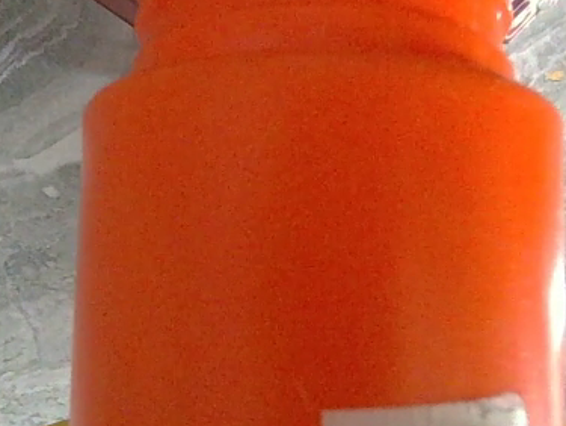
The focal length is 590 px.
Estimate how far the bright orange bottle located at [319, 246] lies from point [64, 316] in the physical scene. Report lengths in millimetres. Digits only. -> 94
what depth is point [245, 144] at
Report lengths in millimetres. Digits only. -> 57
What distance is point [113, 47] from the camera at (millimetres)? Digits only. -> 110
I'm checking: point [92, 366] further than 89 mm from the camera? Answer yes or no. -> No
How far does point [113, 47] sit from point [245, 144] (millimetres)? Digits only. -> 64
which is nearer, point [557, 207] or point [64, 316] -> point [557, 207]
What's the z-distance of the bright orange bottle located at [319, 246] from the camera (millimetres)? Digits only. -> 56
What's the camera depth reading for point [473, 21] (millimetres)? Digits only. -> 67
